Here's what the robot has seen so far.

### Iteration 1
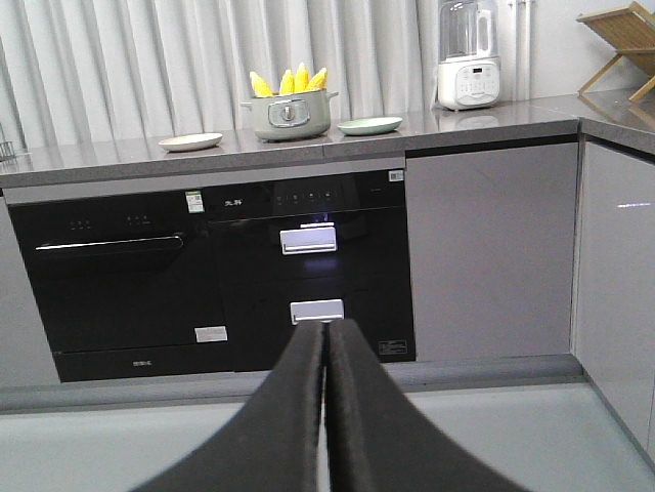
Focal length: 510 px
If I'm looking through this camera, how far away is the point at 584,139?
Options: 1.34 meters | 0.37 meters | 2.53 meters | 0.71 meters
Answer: 1.34 meters
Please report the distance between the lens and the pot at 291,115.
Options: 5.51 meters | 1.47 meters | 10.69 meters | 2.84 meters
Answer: 1.47 meters
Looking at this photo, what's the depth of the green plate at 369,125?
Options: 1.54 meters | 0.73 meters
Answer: 1.54 meters
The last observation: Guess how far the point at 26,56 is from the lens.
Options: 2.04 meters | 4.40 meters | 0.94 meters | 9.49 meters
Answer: 2.04 meters

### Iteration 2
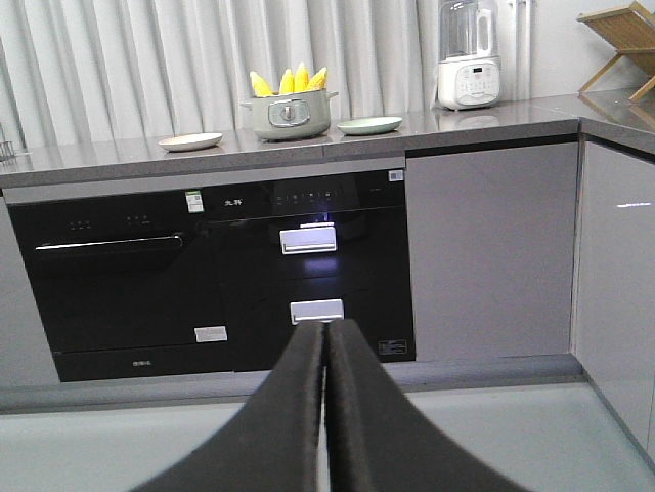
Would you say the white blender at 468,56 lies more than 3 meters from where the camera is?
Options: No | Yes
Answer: No
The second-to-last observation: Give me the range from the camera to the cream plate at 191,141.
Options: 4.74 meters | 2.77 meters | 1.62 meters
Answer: 1.62 meters

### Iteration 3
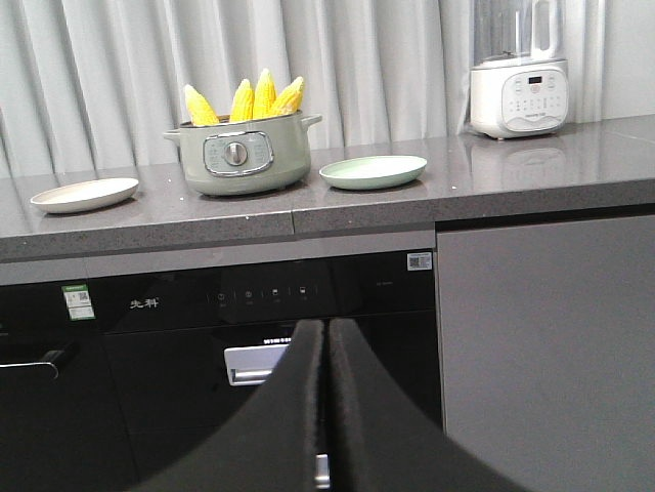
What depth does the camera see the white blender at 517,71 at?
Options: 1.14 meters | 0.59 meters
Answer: 1.14 meters
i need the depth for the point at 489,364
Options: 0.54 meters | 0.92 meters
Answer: 0.92 meters
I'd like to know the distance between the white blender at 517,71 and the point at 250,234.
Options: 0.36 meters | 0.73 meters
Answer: 0.73 meters
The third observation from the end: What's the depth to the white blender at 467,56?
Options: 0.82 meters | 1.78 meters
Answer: 1.78 meters

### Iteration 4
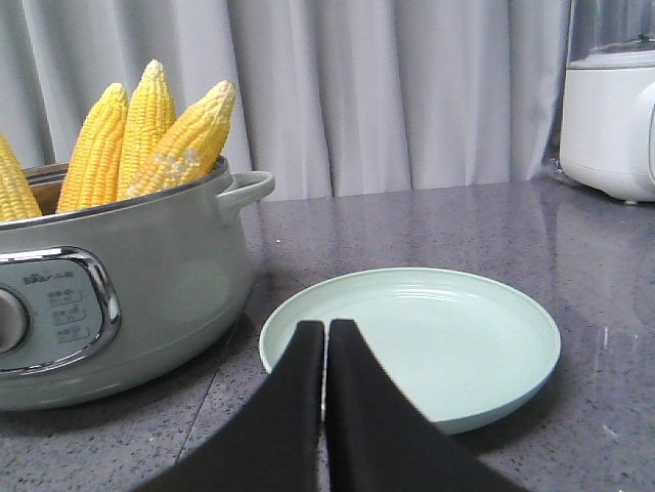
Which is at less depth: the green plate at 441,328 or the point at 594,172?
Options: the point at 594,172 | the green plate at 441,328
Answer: the green plate at 441,328
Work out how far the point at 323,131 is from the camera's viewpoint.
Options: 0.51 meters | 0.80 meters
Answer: 0.80 meters
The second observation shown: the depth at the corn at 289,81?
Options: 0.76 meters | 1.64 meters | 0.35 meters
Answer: 1.64 meters
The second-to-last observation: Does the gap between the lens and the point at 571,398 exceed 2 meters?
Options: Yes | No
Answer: No
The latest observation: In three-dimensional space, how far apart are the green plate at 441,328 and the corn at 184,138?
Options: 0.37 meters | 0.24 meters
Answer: 0.24 meters
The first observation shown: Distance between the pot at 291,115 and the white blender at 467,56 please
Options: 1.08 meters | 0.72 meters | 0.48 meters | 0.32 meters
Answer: 0.72 meters
